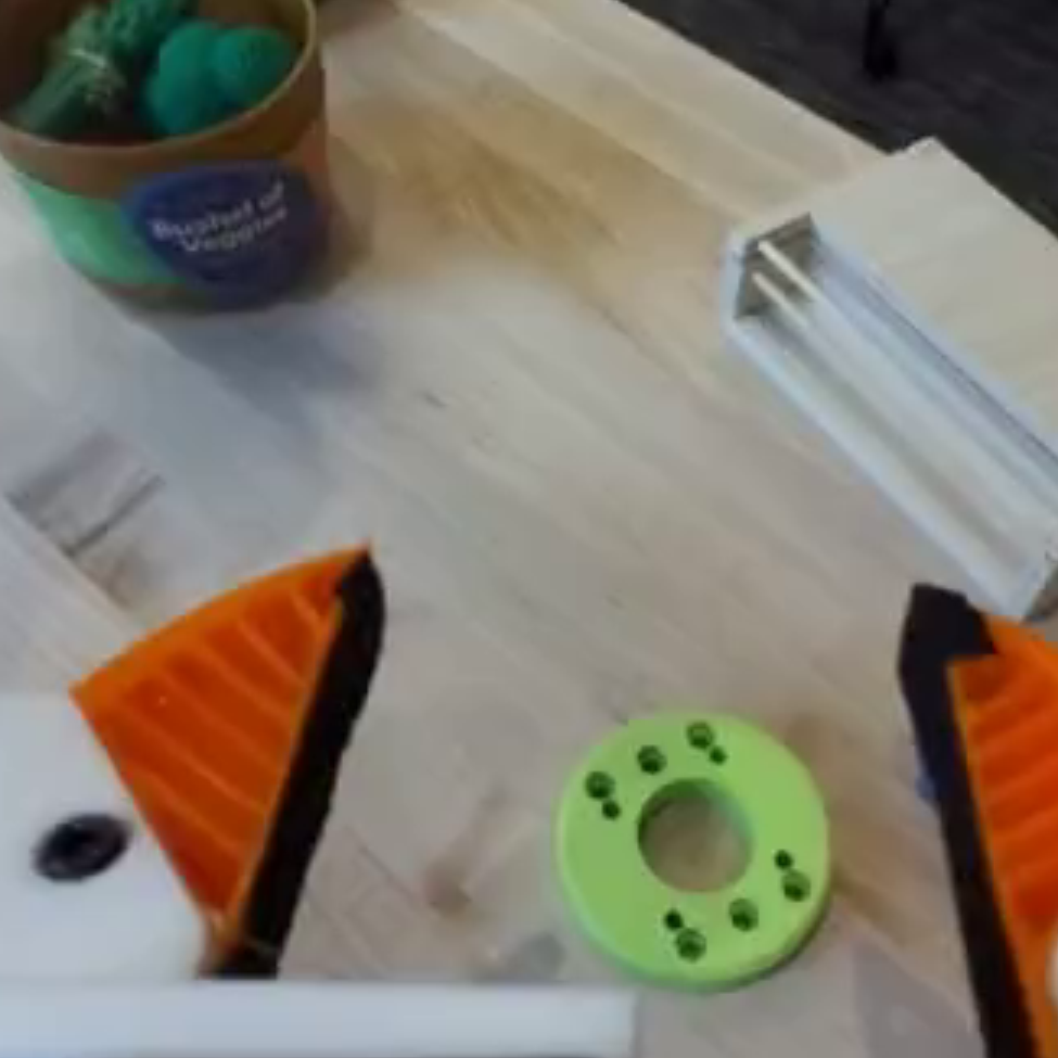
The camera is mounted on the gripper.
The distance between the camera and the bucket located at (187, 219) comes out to 0.453 m.
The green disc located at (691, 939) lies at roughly 0.363 m from the camera.
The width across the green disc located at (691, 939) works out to 0.086 m.
